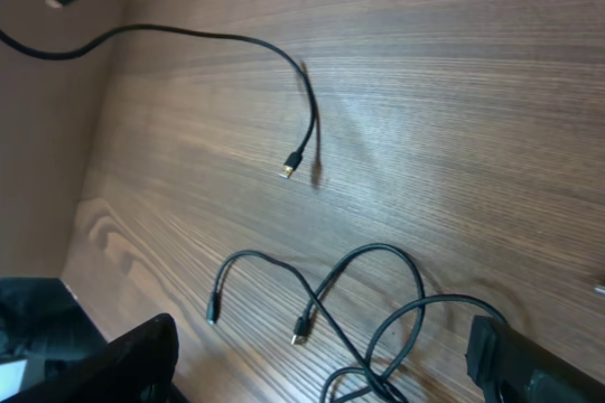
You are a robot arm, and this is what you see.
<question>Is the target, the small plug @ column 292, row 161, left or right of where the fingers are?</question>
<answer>left</answer>
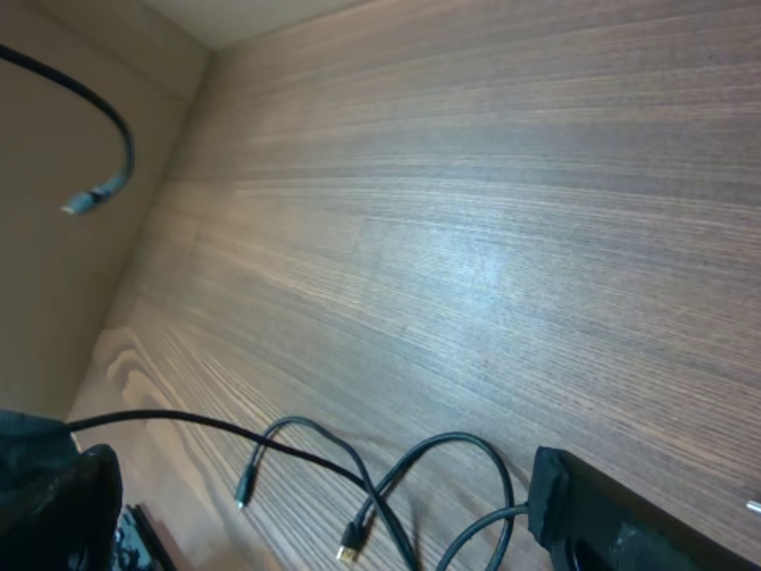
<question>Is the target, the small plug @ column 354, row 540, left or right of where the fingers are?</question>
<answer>right</answer>
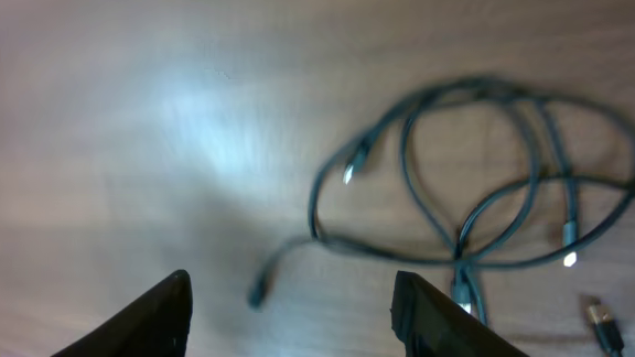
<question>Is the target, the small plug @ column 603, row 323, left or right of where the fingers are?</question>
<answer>right</answer>
